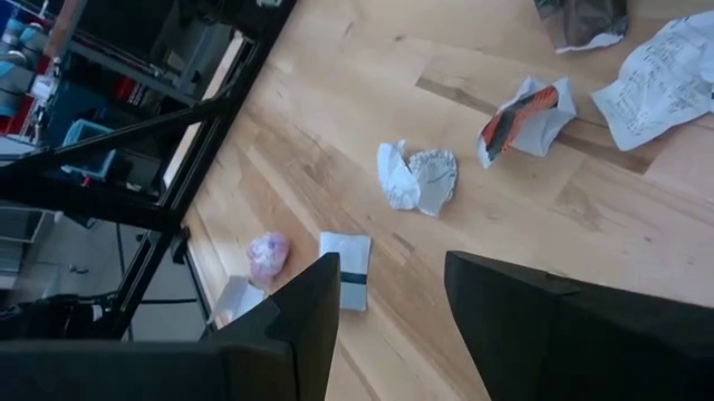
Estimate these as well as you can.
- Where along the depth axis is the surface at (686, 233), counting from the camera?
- approximately 17.9 centimetres
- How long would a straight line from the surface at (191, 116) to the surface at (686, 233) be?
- approximately 58.7 centimetres
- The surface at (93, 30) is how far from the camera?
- approximately 269.9 centimetres
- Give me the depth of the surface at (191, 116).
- approximately 55.8 centimetres
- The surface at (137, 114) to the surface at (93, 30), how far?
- approximately 106.0 centimetres
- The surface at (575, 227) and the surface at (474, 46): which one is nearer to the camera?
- the surface at (575, 227)
